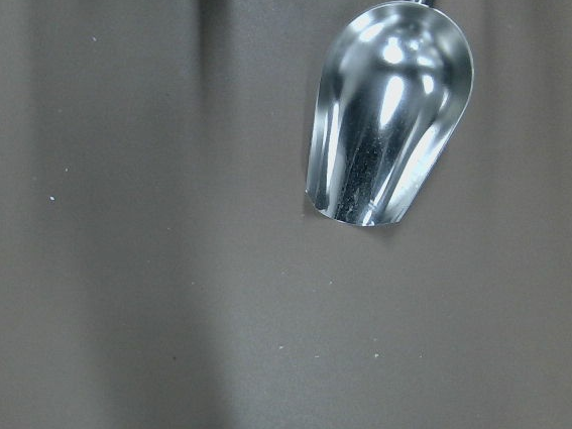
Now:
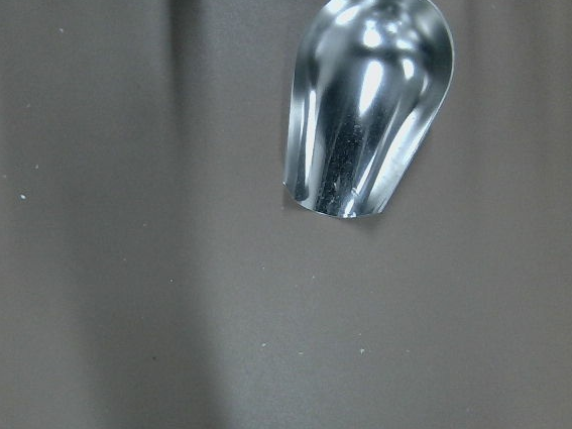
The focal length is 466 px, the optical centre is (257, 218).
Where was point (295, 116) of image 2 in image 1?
[318, 127]
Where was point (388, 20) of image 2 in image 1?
[410, 38]
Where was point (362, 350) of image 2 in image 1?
[377, 355]
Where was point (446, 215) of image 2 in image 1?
[460, 226]
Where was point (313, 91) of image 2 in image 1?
[336, 103]
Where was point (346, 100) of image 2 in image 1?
[367, 113]
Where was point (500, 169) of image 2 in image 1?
[514, 182]
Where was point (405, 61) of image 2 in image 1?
[425, 77]
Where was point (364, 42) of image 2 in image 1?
[386, 59]
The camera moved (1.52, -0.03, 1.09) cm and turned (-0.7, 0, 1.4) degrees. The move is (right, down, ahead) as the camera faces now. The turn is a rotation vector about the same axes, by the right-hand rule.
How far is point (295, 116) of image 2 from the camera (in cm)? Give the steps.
In image 1: (318, 127)
Lens distortion: small
With the camera's turn undone = (318, 127) rotated by (0.7, 0, -1.4) degrees = (316, 120)
Parallax in x = 316 - 295 = 21 px
Pixels from centre = 316 - 257 = 59 px
Depth = (focal length * move right - pixels from centre * move ahead) / parallax = (466 * 1.52 - 59 * 1.09) / 21 = (708.32 - 64.31) / 21 = 644.01 / 21 = 30.7 cm
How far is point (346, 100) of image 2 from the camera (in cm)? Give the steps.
In image 1: (367, 113)
Lens distortion: small
With the camera's turn undone = (367, 113) rotated by (0.7, 0, -1.4) degrees = (365, 104)
Parallax in x = 365 - 346 = 19 px
Pixels from centre = 365 - 257 = 108 px
Depth = (focal length * move right - pixels from centre * move ahead) / parallax = (466 * 1.52 - 108 * 1.09) / 19 = (708.32 - 117.72) / 19 = 590.6 / 19 = 31.1 cm
